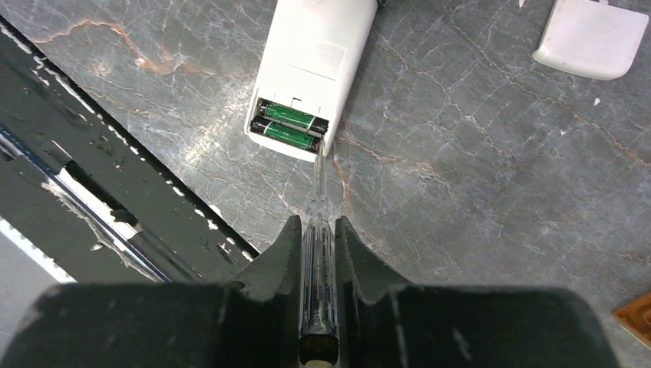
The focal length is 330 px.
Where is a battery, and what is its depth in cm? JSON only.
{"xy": [267, 128], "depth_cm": 20.3}
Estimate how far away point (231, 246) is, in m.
0.235
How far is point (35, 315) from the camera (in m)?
0.032
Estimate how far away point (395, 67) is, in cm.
20.0
